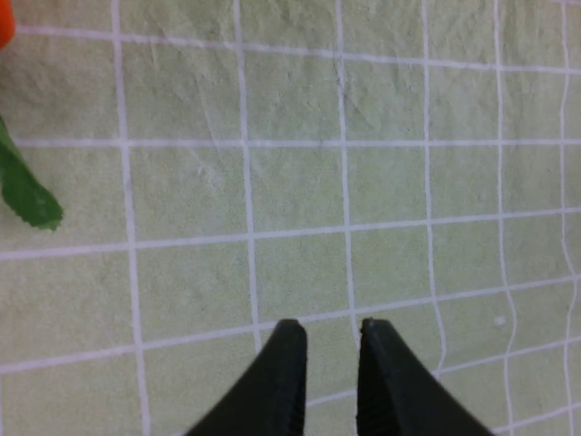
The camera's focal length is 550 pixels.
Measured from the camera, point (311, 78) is 0.24 metres away.
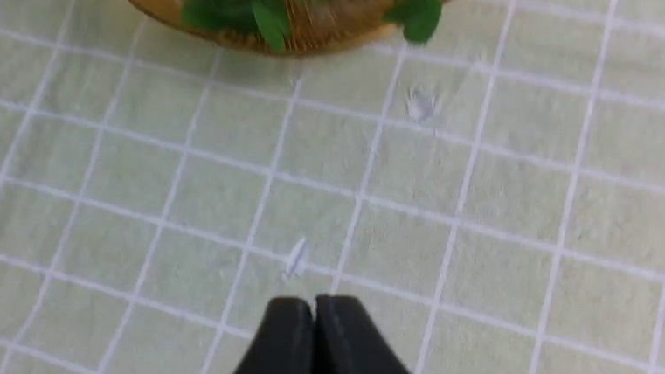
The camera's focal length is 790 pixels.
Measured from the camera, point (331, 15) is 0.41 metres away.
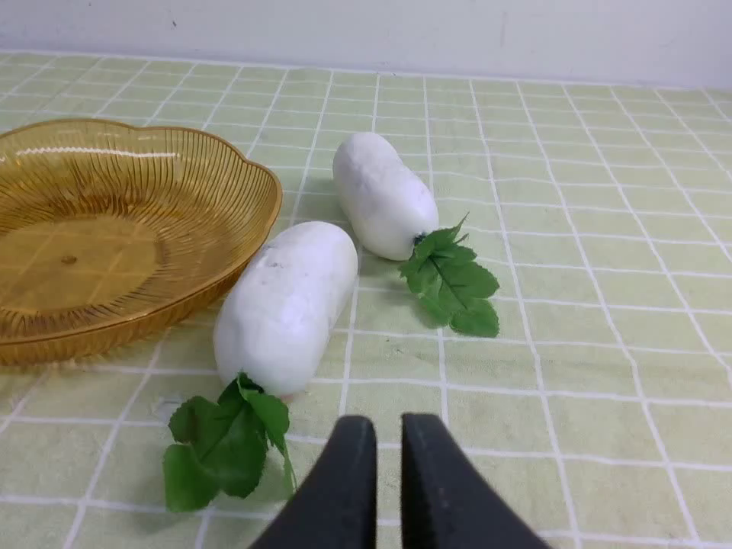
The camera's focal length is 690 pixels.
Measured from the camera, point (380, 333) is 0.37 metres away.
